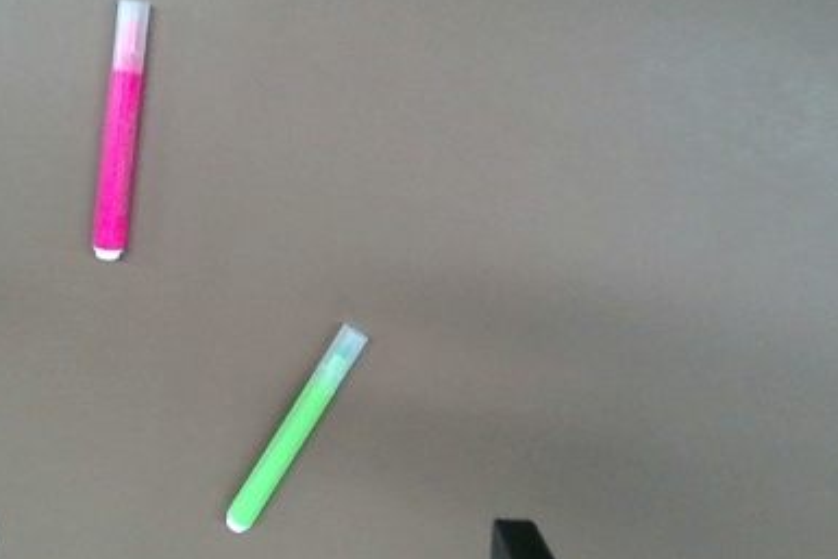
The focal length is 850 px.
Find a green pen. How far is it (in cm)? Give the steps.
Position in the image: (294, 427)
Edge pixels: (233, 529), (356, 331)
Size in the image = sqrt((356 - 233)**2 + (529 - 331)**2) = 233 px
Actual size ~ 13.4 cm
Distance = focal length * actual size / size in the image = 850 * 13.4 / 233 = 48.9 cm
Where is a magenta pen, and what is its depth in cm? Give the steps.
Position in the image: (131, 29)
Edge pixels: (108, 260), (133, 0)
Size in the image = sqrt((133 - 108)**2 + (260 - 0)**2) = 261 px
Actual size ~ 13.3 cm
Distance = focal length * actual size / size in the image = 850 * 13.3 / 261 = 43.3 cm
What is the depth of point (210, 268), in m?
0.452
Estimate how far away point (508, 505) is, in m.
0.479
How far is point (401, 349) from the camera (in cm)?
46.1
